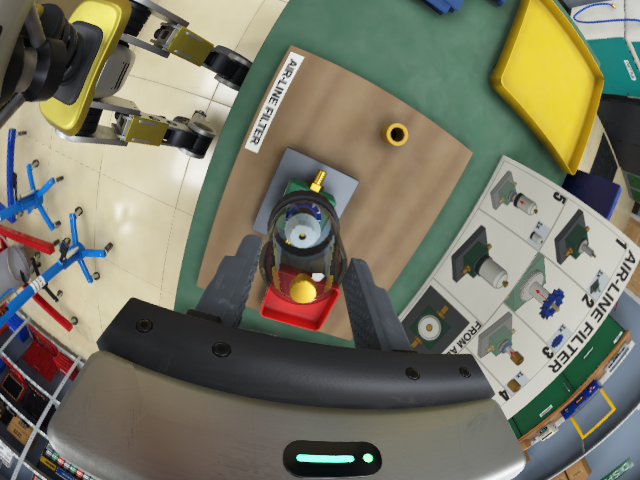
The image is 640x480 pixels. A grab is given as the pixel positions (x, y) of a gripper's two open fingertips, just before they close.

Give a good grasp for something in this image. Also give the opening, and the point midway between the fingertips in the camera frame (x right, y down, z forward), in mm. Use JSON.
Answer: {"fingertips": [[390, 151], [392, 116]], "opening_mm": 51, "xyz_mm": [99, -146, 324]}

